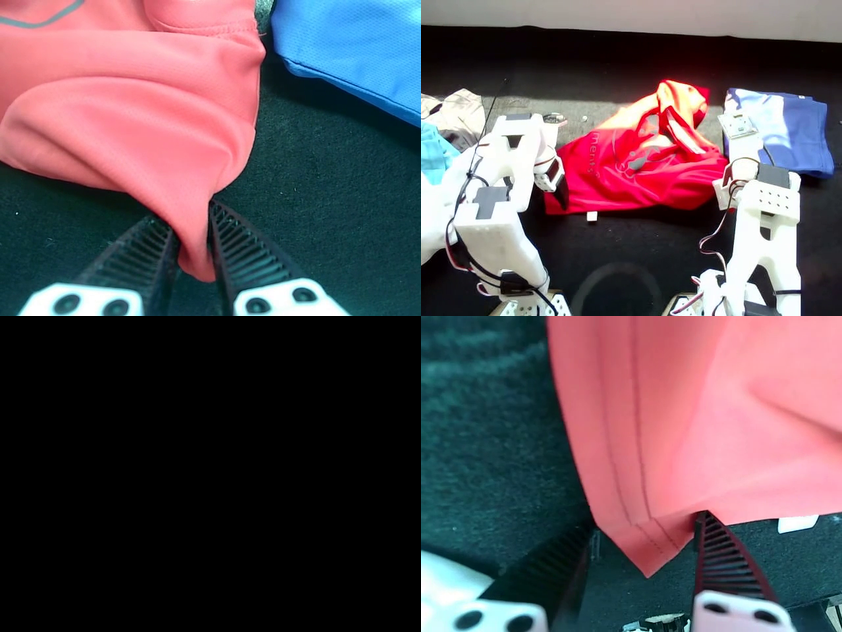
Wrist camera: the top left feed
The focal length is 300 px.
Going straight from point x=20, y=56 to the red shirt at x=191, y=170 covers 3.6 in.
A string stretched from the folded blue shirt at x=355, y=53 to point x=145, y=79 would measure 4.1 in.
The red shirt at x=191, y=170 and the folded blue shirt at x=355, y=53 differ in depth, and the closer of them is the red shirt.
Seen from the camera, point x=399, y=136 lies at a depth of 7.7 in.
Seen from the camera, point x=246, y=260 lies at a depth of 3.6 in.
The photo places point x=339, y=219 at a depth of 8.1 in.
Point x=171, y=56 appears at a camera distance of 5.1 in.
Along the camera's viewing axis, point x=145, y=79 is 5.1 in out.
